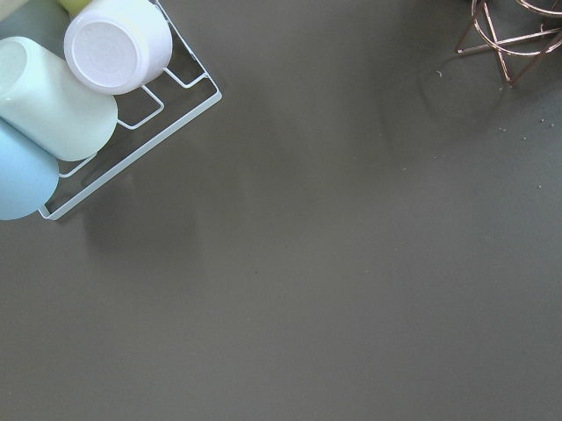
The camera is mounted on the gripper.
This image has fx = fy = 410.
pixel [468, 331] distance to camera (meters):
0.380
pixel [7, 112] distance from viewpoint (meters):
0.291
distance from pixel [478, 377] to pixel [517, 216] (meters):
0.155
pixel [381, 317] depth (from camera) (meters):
0.390
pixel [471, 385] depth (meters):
0.374
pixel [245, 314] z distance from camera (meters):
0.405
